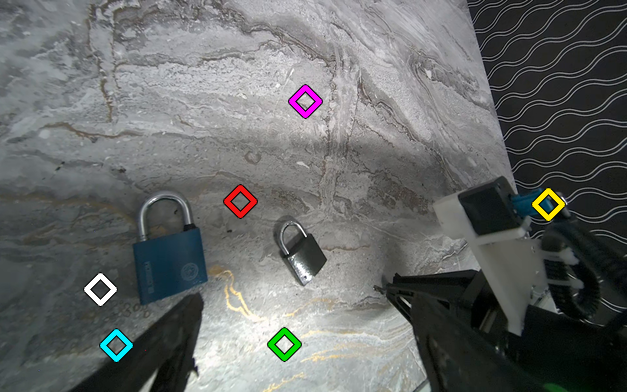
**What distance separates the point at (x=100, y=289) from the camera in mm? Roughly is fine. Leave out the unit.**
129

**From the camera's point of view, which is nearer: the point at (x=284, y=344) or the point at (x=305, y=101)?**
point at (x=284, y=344)

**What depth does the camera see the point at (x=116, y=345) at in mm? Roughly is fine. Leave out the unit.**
129

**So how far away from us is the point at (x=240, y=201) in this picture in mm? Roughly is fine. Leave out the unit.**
181

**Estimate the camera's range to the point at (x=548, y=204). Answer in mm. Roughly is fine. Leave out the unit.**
137

